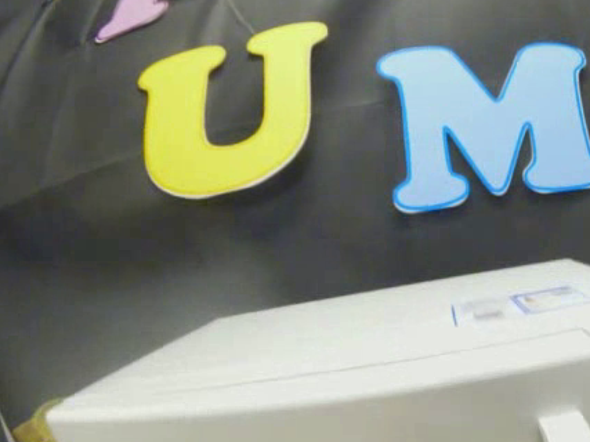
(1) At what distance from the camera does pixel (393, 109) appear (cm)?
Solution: approx. 69.7 cm
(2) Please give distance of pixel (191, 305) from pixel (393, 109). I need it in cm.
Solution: approx. 46.4 cm
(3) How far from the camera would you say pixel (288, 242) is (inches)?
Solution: approx. 26.7 in
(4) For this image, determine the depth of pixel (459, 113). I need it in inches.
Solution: approx. 26.4 in
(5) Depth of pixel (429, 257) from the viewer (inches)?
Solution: approx. 25.2 in
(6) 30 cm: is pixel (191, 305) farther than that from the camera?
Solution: yes
